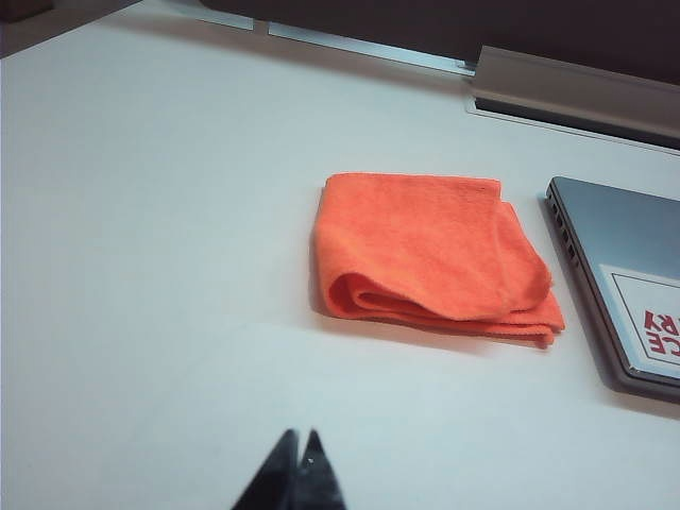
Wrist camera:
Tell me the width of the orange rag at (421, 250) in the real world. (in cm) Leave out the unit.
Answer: 16.1
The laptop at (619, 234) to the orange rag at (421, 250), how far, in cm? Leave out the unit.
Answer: 16.6
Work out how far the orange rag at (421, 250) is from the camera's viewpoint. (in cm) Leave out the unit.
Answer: 33.5
